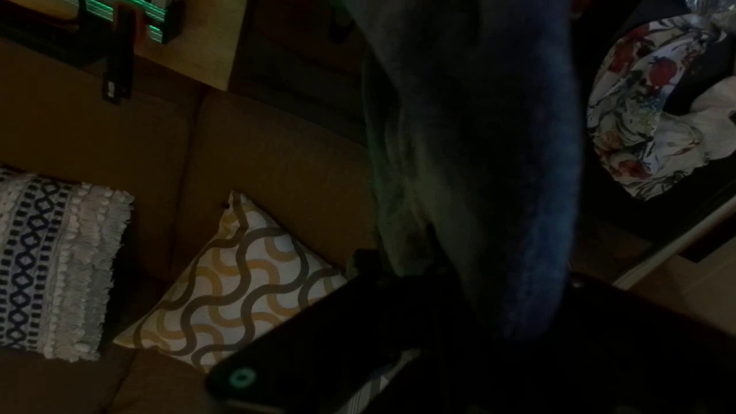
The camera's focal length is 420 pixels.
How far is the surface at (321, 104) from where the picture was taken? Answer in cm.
Approximately 95.6 cm.

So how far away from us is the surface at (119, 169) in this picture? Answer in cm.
That's 92.9 cm.

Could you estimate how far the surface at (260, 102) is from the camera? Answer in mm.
I'd say 835 mm.

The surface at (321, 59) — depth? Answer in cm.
That's 119.7 cm.

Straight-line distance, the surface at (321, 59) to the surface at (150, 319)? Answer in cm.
Estimated: 80.3 cm.

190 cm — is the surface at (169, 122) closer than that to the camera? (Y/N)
Y

